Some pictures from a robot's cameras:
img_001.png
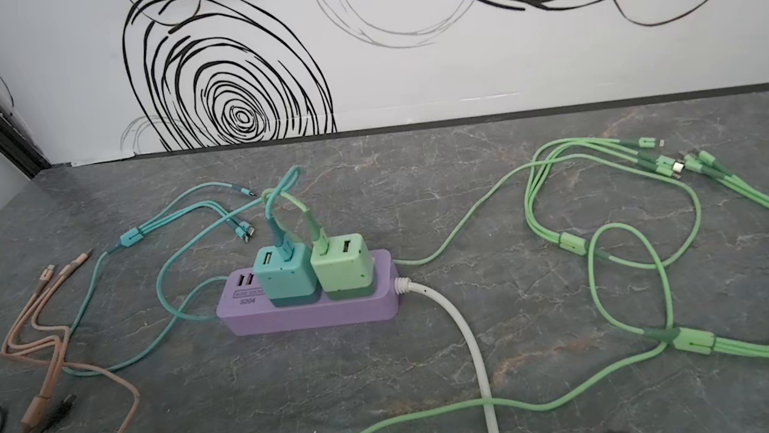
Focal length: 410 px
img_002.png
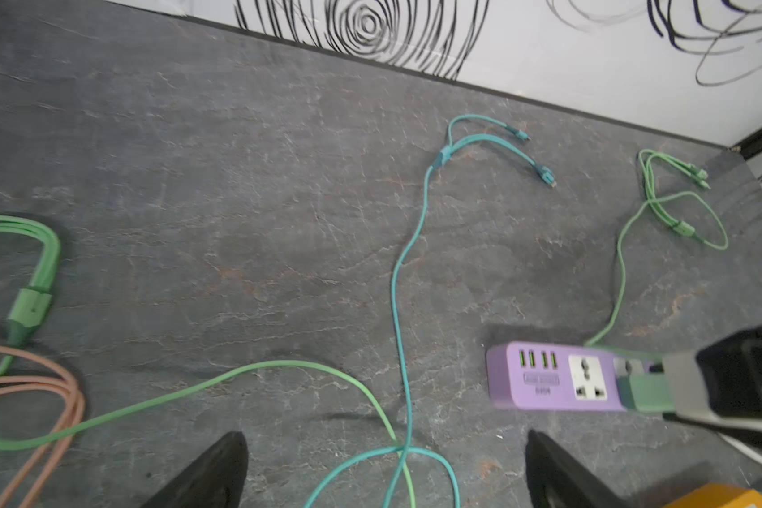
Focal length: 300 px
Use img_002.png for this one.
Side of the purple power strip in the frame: right.
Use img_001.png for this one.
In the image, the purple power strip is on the left.
